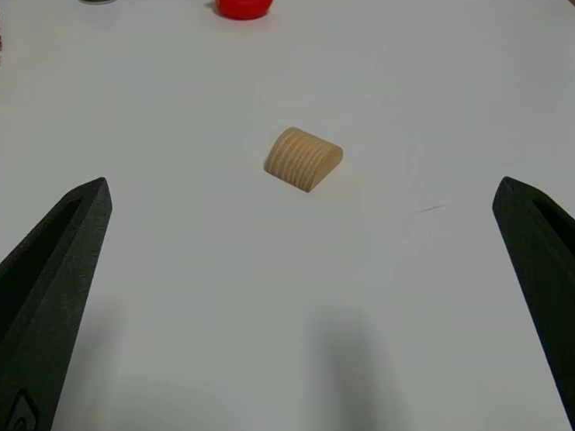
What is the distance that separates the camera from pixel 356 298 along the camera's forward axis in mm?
225

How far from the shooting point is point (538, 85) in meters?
0.39

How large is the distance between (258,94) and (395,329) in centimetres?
19.9

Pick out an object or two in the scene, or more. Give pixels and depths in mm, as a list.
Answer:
- wooden block [303, 159]: 273 mm

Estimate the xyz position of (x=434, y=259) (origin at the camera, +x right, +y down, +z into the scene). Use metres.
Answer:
(0.070, 0.021, 0.248)

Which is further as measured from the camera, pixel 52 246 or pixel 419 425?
pixel 419 425

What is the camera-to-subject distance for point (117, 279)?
0.718ft

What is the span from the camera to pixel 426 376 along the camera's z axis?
200 millimetres

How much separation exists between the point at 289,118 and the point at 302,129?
0.042 feet

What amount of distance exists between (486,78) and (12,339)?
1.296 feet

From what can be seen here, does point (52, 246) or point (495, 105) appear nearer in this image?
point (52, 246)

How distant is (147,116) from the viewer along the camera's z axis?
316 mm

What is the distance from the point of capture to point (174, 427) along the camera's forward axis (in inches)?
6.87

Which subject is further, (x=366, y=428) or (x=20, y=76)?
(x=20, y=76)

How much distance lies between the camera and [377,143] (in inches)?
12.49

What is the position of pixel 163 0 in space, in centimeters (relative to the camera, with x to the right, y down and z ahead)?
(-11.5, -19.9, 46.1)

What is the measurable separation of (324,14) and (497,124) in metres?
0.20

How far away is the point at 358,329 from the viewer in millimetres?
213
